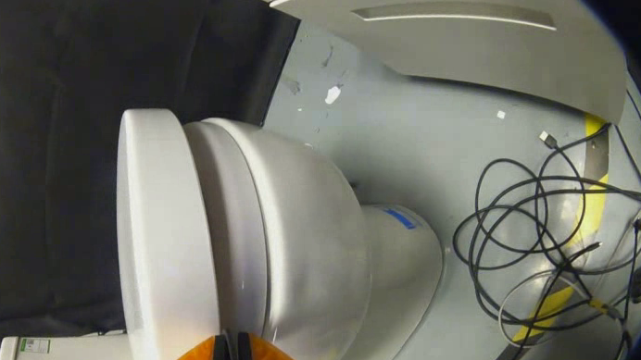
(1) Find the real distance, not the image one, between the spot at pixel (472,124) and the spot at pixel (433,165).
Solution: 142 millimeters
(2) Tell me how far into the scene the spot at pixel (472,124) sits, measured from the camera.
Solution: 579 millimeters
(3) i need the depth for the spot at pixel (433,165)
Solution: 645 millimeters
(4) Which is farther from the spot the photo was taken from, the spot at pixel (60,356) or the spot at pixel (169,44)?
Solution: The spot at pixel (169,44)
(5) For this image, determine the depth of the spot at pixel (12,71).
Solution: 486 millimeters
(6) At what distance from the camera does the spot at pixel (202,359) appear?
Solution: 98 millimeters
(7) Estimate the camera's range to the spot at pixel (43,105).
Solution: 605 millimeters
